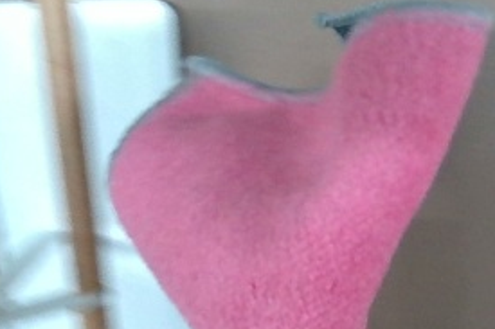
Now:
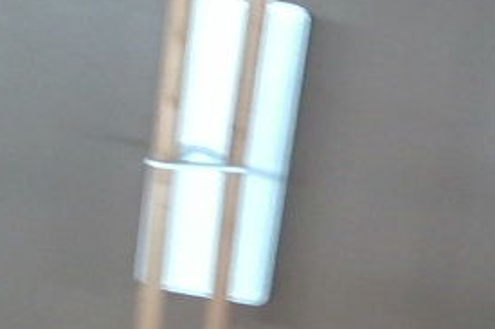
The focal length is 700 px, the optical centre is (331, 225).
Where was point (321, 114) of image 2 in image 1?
hidden
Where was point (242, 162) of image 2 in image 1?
[100, 285]
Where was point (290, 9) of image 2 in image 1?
[134, 7]
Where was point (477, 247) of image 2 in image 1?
[487, 289]
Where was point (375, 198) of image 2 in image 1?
hidden
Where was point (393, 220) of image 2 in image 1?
hidden
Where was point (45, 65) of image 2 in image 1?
out of view
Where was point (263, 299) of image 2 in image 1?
out of view
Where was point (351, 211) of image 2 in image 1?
hidden
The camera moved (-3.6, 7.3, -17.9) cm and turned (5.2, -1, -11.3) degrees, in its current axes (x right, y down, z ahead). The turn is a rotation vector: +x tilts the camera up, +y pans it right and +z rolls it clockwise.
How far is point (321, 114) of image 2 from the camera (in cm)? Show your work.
Same point in image 1: hidden, so can't triangulate
Depth by eye ≈ 55.4 cm
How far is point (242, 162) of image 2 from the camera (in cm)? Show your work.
Same point in image 1: (100, 285)
Lens distortion: small
With the camera's turn undone = (100, 285) rotated by (-5.2, 1, 11.3) degrees = (98, 303)
Shift in x = 98 - 242 = -144 px
Pixels from centre = 98 - 331 = -233 px
Depth = (focal length · move right - pixels from centre · move ahead) / shift = (700 · (-3.6) - (-233) · (-17.9)) / (-144) = (-2520 - 4170.7) / (-144) = -6690.7 / (-144) = 46.5 cm
